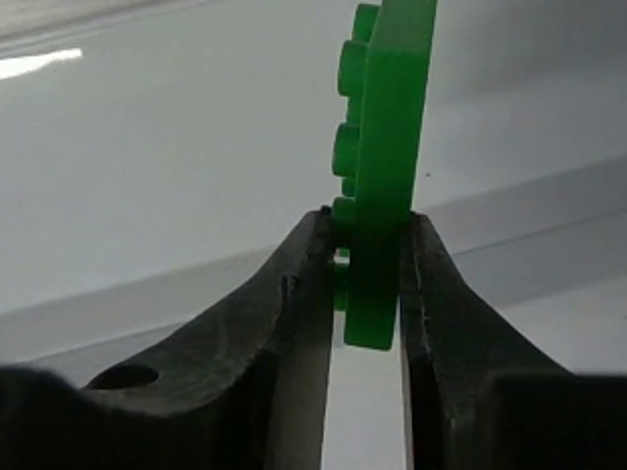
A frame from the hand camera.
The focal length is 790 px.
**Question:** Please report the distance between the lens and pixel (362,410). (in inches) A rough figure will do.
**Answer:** 9 in

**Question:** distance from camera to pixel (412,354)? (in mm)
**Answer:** 84 mm

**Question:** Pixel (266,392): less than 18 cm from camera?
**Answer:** Yes

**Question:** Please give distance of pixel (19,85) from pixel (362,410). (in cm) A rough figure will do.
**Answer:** 13 cm

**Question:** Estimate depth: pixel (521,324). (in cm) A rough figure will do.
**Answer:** 23 cm

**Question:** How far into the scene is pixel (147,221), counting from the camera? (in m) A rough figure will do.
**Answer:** 0.22 m

